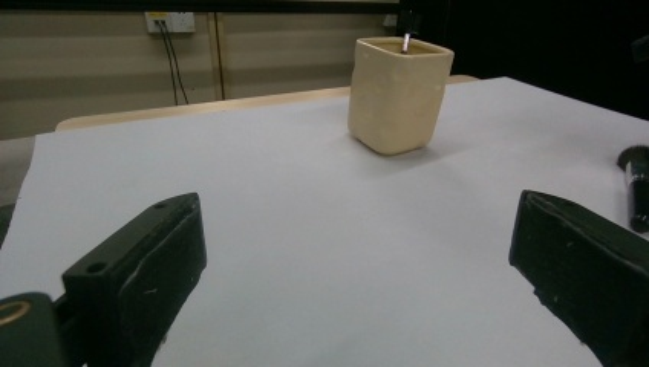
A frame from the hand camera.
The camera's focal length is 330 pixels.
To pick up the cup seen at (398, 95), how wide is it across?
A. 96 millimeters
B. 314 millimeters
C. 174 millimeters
A.

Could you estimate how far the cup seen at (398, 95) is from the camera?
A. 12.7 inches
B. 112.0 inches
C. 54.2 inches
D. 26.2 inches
A.

